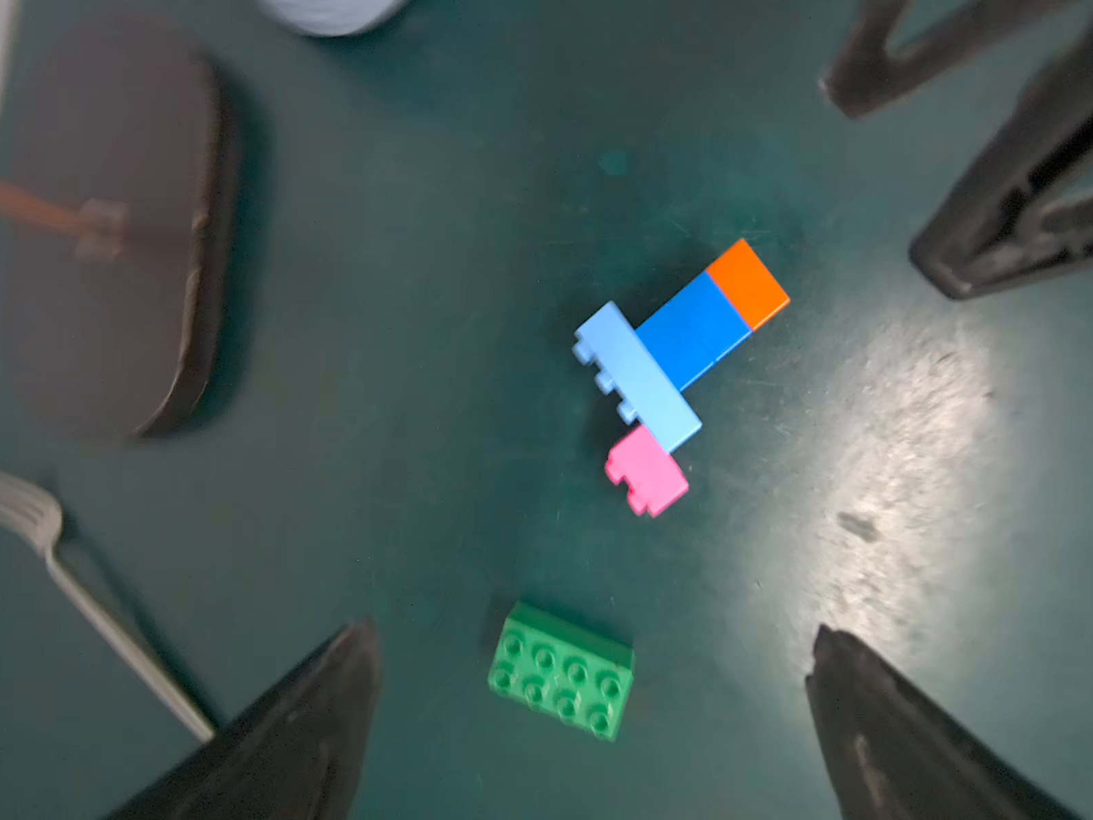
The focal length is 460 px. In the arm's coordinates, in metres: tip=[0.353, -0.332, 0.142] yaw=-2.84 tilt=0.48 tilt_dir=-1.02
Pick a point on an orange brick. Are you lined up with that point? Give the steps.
Orange brick: pixel (738, 271)
Going straight down, the gripper lands at: (634, 507)
Offset right in the picture ≈ 0.042 m
Offset up in the picture ≈ 0.096 m
Picture right, in the arm's axes = (cos(yaw), sin(yaw)) = (cos(-2.84), sin(-2.84)) = (-0.955, -0.297)
Picture up, in the arm's axes = (-sin(yaw), cos(yaw)) = (0.297, -0.955)
Move = offset right * picture right + offset up * picture up = 0.042 * (-0.955, -0.297) + 0.096 * (0.297, -0.955) = (-0.012, -0.104) m
New position = tip + move = (0.353, -0.332) + (-0.012, -0.104) = (0.341, -0.436) m
Length of the move = sqrt((-0.012)^2 + (-0.104)^2) = 0.105 m
Lined up (within 0.02 m)? 0.105 >= 0.02, so no
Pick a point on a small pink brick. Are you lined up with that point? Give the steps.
Small pink brick: pixel (637, 459)
Going straight down, the gripper lands at: (634, 507)
Offset right in the picture ≈ 0.003 m
Offset up in the picture ≈ 0.026 m
Picture right, in the arm's axes = (cos(yaw), sin(yaw)) = (cos(-2.84), sin(-2.84)) = (-0.955, -0.297)
Picture up, in the arm's axes = (-sin(yaw), cos(yaw)) = (0.297, -0.955)
Move = offset right * picture right + offset up * picture up = 0.003 * (-0.955, -0.297) + 0.026 * (0.297, -0.955) = (0.005, -0.026) m
New position = tip + move = (0.353, -0.332) + (0.005, -0.026) = (0.358, -0.358) m
Length of the move = sqrt(0.005^2 + (-0.026)^2) = 0.026 m
Lined up (within 0.02 m)? 0.026 >= 0.02, so no
